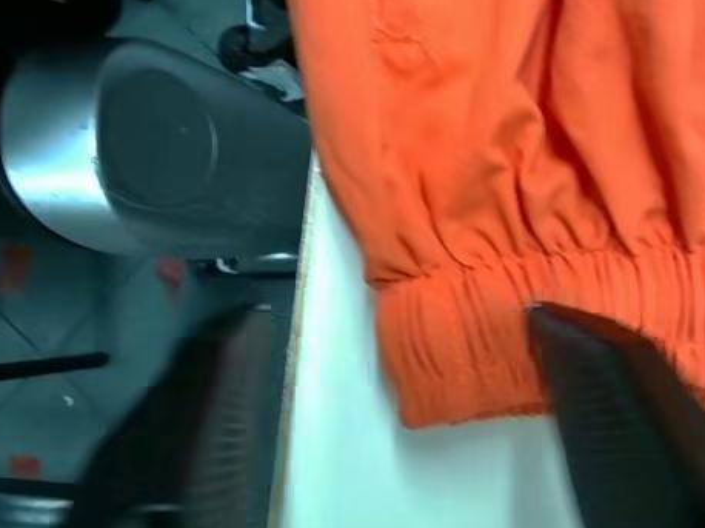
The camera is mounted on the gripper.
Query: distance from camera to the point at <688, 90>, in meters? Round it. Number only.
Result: 0.11
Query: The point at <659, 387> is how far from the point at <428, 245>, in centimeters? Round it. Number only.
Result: 5
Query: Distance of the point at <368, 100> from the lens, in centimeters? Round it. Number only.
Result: 11
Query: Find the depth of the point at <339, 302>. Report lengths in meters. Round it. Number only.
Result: 0.11
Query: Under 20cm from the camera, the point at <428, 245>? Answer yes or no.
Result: Yes
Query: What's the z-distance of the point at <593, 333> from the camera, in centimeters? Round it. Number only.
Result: 9
